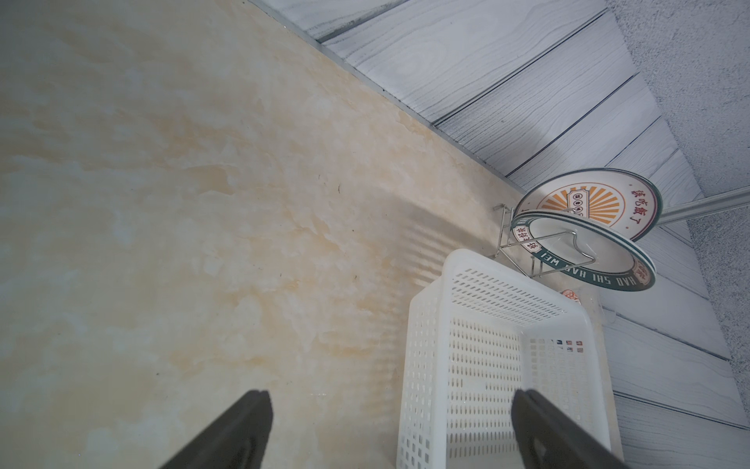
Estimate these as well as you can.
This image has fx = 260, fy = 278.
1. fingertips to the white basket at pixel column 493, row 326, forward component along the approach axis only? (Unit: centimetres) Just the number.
27.1
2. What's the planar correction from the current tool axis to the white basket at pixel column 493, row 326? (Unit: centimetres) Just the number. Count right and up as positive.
(18.3, -22.1)
